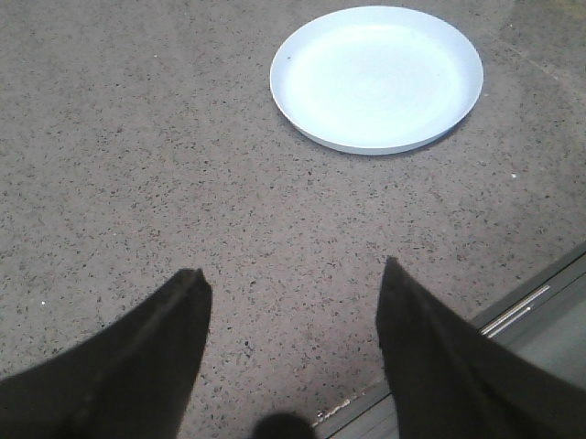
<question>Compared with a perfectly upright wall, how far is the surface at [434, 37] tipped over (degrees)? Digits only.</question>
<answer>54</answer>
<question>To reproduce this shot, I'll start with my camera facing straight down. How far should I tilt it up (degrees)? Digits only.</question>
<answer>32</answer>
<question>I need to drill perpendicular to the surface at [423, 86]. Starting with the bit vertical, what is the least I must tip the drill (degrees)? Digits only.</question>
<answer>1</answer>
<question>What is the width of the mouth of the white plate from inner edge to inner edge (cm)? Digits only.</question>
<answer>17</answer>
